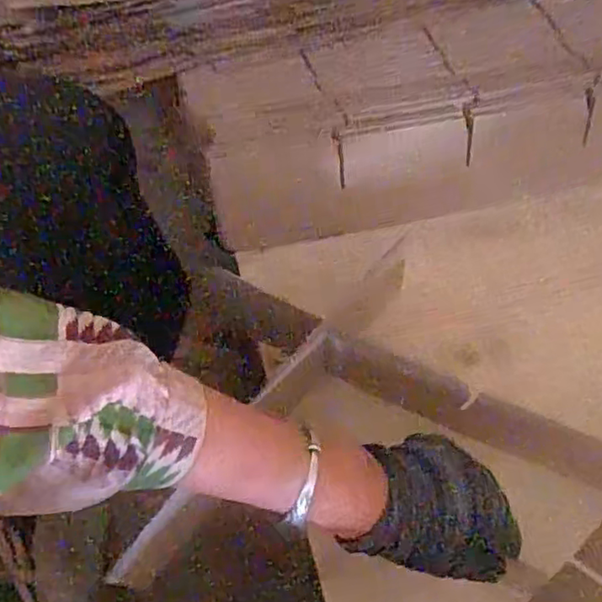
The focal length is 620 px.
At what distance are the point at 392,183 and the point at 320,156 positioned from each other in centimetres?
7.9

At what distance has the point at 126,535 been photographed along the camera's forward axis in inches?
17.35

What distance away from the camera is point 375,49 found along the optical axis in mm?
632

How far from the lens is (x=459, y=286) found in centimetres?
63.3

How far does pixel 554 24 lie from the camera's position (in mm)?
640

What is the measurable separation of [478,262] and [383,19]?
0.836ft

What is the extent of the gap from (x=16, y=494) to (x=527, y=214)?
0.55m

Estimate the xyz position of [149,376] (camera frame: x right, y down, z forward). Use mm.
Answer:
(-83, 42, 341)

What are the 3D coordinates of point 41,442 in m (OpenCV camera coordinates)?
(-0.129, 0.070, 0.306)

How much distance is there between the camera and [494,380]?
0.61m

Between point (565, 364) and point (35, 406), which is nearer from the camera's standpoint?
point (35, 406)

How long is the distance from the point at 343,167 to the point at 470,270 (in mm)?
164

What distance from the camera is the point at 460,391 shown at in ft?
1.71

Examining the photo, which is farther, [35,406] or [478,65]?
[478,65]

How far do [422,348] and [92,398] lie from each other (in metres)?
0.36

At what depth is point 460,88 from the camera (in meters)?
0.63

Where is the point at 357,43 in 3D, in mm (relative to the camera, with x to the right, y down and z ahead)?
(56, -251, 633)

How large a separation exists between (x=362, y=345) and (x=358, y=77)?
277 mm

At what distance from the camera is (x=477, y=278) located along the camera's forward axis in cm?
63.8
